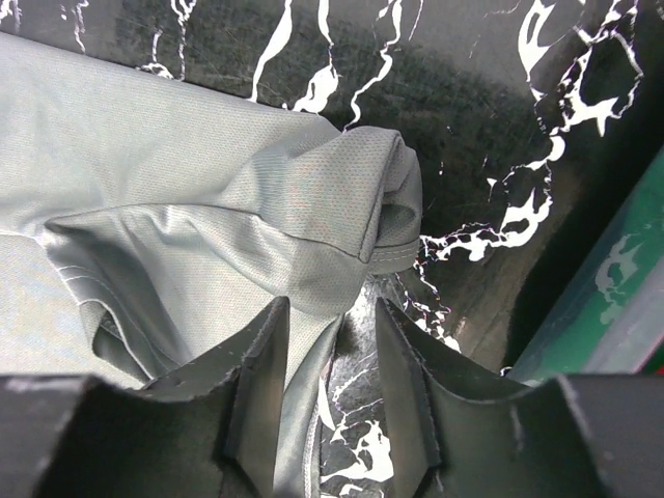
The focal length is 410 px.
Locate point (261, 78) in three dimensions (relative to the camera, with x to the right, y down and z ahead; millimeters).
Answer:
(-33, -79, 182)

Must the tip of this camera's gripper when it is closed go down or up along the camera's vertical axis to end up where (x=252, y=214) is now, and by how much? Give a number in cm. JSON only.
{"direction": "up", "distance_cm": 3.6}

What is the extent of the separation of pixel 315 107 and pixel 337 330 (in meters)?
0.11

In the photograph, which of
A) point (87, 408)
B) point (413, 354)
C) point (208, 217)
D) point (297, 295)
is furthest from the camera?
point (208, 217)

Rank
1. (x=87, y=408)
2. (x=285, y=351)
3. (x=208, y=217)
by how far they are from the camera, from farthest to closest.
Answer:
(x=208, y=217)
(x=285, y=351)
(x=87, y=408)

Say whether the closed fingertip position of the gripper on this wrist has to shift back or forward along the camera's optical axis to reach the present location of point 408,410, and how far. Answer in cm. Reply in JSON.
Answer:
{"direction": "back", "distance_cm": 6.6}

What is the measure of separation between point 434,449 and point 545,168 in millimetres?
148

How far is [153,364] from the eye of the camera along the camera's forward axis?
216mm

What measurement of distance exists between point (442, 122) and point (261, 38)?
0.286ft

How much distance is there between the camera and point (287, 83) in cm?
18.1

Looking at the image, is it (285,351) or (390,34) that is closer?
(285,351)

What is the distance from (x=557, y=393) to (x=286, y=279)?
130 mm

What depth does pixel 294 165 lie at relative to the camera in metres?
0.16

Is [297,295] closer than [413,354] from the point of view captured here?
No

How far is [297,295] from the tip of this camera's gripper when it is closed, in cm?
1.7

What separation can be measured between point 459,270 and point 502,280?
2.0cm

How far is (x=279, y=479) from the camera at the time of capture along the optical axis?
0.793ft

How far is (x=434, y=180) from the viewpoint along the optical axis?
0.595 feet

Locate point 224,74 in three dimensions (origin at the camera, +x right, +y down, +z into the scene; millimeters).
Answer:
(-51, -82, 184)

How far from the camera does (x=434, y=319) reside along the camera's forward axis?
0.652 ft

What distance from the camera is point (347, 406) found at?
221 millimetres

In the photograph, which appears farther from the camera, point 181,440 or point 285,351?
point 285,351

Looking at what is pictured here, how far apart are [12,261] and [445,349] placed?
25.3 centimetres

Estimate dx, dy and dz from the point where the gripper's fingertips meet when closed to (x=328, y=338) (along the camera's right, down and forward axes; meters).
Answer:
(-0.002, 0.024, 0.060)

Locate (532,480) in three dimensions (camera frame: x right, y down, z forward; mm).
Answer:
(19, 22, 39)

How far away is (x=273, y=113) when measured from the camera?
0.599 ft

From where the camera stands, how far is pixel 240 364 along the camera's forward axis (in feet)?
0.28
